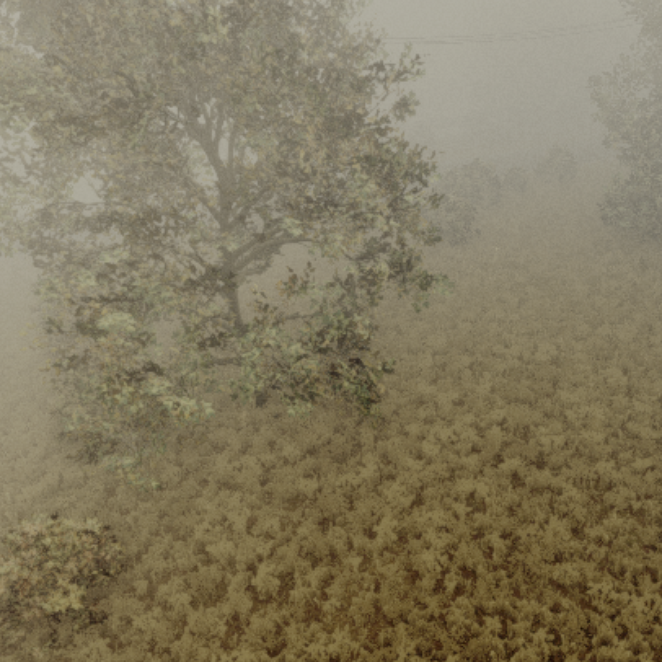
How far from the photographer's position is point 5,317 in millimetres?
26347

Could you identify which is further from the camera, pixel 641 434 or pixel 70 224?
pixel 70 224

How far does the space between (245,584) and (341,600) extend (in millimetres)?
2150

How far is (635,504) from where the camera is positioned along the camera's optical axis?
11.5m

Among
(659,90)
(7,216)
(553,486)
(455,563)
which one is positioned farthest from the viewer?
(659,90)

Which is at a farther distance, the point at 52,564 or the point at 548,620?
the point at 52,564

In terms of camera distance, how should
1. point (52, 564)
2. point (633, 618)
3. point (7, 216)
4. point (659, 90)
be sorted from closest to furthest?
point (633, 618)
point (52, 564)
point (7, 216)
point (659, 90)

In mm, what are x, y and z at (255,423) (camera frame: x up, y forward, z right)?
(-2788, 16666, -2179)

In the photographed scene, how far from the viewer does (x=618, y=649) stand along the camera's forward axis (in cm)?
883

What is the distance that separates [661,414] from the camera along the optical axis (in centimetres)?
1407

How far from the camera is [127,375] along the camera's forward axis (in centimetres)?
1213

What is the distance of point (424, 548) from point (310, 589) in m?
2.47

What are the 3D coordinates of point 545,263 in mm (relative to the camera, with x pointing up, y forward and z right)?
(3372, 24531, 10729)

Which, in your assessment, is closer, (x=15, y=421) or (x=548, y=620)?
(x=548, y=620)

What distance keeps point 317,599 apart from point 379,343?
10485 millimetres

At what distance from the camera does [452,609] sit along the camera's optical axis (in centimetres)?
1009

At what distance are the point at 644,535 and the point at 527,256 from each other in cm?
1657

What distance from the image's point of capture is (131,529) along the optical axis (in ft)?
45.2

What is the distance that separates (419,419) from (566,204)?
81.9 ft

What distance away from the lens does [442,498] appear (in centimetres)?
1296

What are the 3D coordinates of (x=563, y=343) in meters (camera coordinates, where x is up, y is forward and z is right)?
(-0.44, 17.96, 8.49)

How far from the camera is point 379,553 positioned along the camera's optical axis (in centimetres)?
1188
